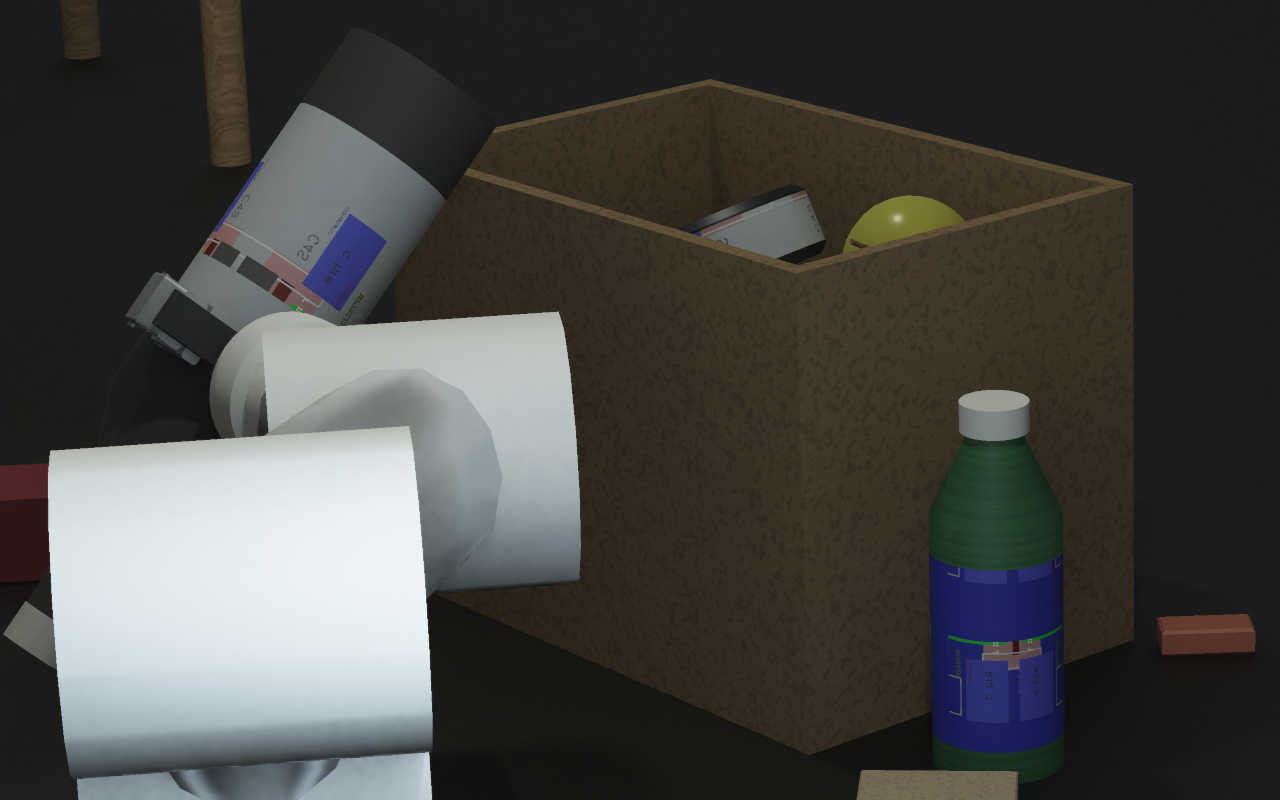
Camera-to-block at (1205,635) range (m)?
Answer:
roughly 1.90 meters
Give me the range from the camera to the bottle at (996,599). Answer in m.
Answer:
roughly 1.75 meters
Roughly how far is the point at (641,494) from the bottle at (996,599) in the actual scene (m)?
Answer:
roughly 0.20 meters
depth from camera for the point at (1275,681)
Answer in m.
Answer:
roughly 1.87 meters
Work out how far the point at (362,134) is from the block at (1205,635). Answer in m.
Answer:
roughly 0.46 meters
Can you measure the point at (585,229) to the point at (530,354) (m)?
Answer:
roughly 0.30 meters
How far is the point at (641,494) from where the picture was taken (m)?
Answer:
roughly 1.87 meters
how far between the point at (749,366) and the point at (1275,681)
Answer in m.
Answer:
roughly 0.29 meters
